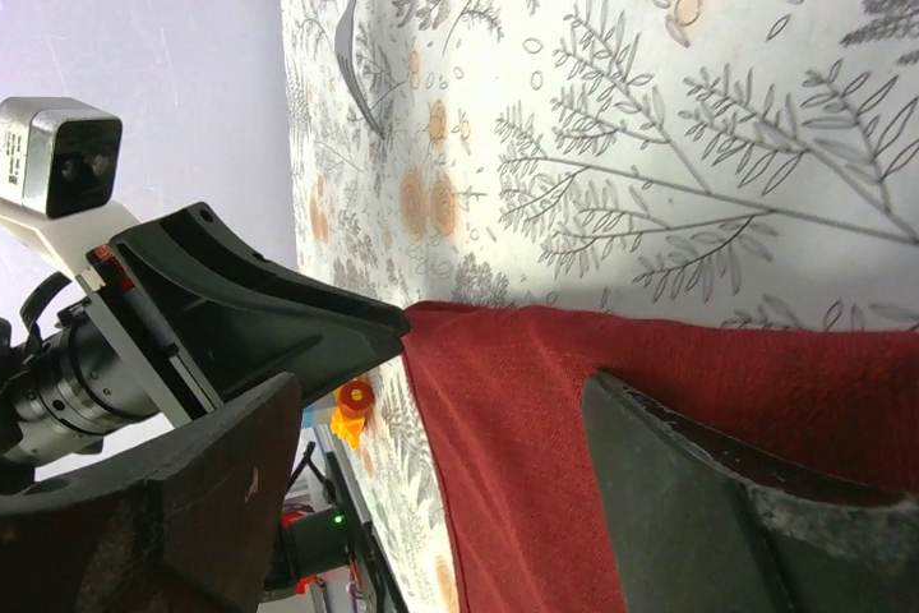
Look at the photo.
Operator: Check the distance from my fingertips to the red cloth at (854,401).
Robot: Close to 90 mm.
